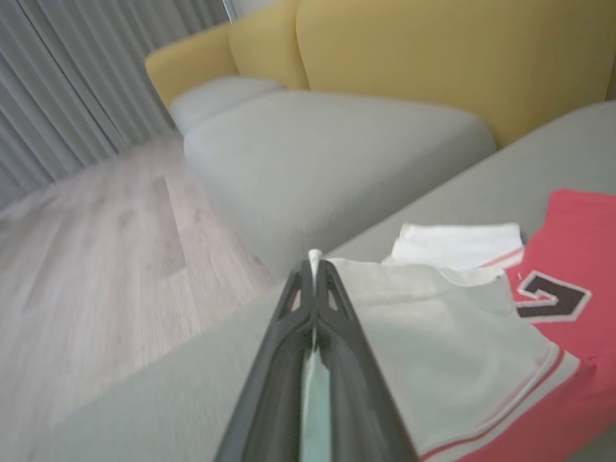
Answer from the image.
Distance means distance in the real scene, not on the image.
measured distance the spot at <435, 144> to the spot at <1, 203>:
389 cm
closer: the spot at <435, 144> or the spot at <243, 63>:
the spot at <435, 144>
the spot at <374, 65> z-depth:
103 cm
direct distance the spot at <132, 229>–the spot at <243, 63>:
142 cm
depth reading for the spot at <132, 229>:
161 cm
the spot at <246, 90> depth from viewpoint:
175 cm
